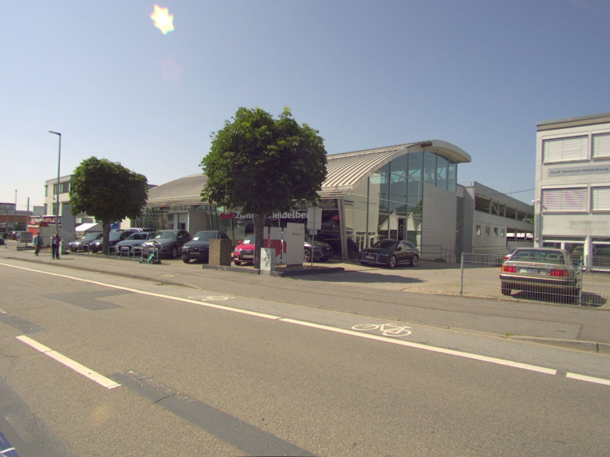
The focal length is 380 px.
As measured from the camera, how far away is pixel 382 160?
2446 cm

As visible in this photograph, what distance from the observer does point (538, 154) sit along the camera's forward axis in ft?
82.2

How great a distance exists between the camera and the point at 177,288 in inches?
476

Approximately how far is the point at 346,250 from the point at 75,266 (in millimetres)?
14774

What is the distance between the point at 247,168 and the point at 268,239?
4.70 m

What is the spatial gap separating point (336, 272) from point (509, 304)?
8.56 m

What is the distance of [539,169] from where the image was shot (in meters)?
25.0

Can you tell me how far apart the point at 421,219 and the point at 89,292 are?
2692 cm

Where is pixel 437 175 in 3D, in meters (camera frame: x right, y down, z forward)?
(11.59, -4.57, 34.44)

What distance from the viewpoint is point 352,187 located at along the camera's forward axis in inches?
853

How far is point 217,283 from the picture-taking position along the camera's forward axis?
13.0m

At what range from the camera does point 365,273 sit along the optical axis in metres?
17.2

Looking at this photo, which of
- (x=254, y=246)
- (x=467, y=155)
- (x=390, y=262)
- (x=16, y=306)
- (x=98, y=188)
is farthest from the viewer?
(x=467, y=155)

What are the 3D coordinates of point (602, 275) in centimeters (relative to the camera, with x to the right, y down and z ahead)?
(640, 98, 870)

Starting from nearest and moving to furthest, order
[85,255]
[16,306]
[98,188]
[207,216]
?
[16,306]
[98,188]
[85,255]
[207,216]

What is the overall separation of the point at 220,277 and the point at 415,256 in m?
13.4

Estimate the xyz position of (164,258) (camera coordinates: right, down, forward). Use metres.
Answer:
(-8.35, 1.73, 22.16)

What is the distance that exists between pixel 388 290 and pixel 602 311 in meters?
4.69

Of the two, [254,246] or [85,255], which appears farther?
[85,255]

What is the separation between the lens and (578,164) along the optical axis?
78.3 feet

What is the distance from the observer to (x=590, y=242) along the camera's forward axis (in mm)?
23434

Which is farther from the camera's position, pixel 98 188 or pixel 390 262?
pixel 98 188
